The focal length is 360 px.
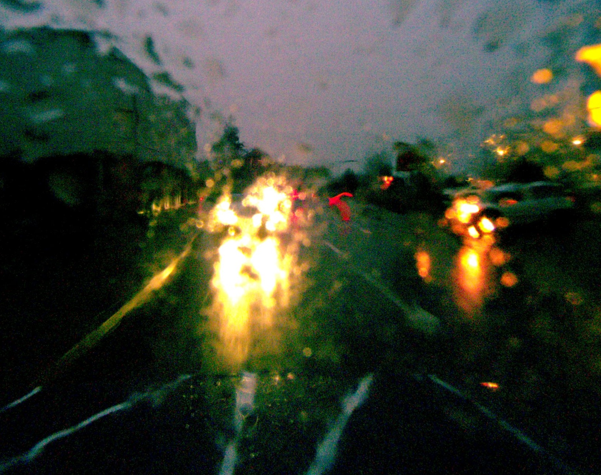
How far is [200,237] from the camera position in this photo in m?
13.1

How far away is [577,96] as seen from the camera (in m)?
17.9

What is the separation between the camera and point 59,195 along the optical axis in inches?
676

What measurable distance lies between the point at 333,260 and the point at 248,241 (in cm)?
581

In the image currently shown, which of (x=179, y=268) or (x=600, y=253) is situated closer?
(x=179, y=268)

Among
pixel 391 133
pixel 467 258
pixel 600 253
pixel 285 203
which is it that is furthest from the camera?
pixel 285 203

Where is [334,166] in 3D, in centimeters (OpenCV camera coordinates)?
(493, -1141, 5722)

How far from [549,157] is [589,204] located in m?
4.34

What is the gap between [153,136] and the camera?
2249 cm

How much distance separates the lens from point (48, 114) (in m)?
13.9

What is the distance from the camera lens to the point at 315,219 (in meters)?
61.5

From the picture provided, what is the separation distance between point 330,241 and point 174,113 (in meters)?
21.7

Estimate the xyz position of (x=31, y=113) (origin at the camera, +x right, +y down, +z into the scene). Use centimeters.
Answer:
(-1229, -555, 1412)

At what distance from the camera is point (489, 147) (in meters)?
24.9

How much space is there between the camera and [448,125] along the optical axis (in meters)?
20.1

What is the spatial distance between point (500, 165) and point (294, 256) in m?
19.1

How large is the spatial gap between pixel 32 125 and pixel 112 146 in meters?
3.53

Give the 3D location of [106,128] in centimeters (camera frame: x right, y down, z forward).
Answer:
(-948, -521, 1563)

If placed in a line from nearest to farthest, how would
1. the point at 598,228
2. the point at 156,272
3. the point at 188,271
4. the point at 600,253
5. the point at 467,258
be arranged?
the point at 156,272 → the point at 188,271 → the point at 600,253 → the point at 467,258 → the point at 598,228

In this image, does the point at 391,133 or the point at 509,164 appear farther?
the point at 509,164

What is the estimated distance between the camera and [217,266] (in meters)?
7.99

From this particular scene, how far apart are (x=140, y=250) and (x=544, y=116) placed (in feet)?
79.6

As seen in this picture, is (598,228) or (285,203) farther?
(285,203)
